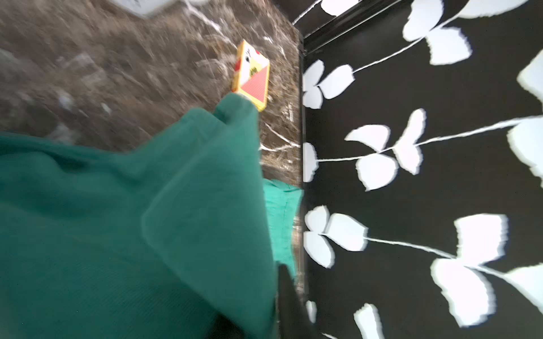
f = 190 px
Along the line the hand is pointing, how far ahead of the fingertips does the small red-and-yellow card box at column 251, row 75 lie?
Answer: Approximately 315 mm.
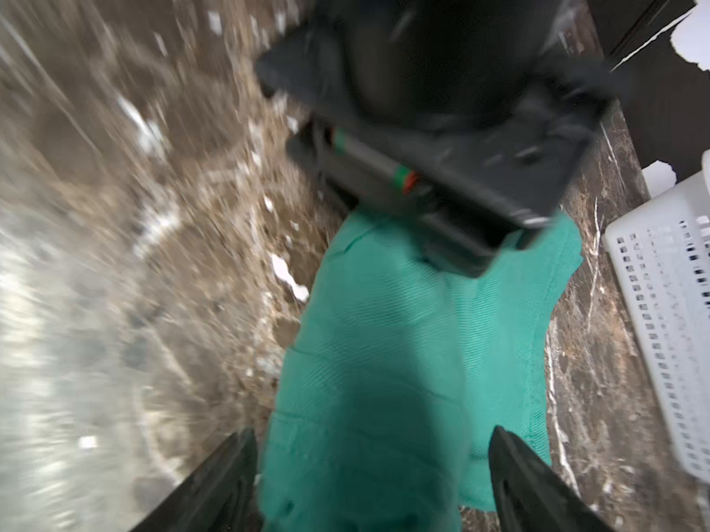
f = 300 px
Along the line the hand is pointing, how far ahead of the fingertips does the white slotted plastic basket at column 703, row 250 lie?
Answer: Approximately 175 mm.
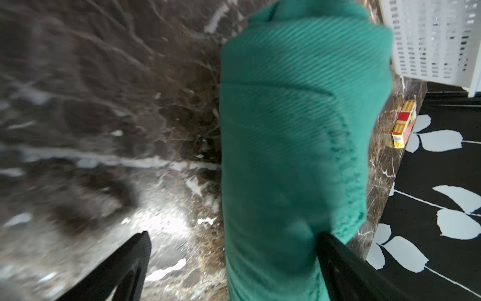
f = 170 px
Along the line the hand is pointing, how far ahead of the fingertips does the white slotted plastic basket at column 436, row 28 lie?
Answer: Approximately 183 mm.
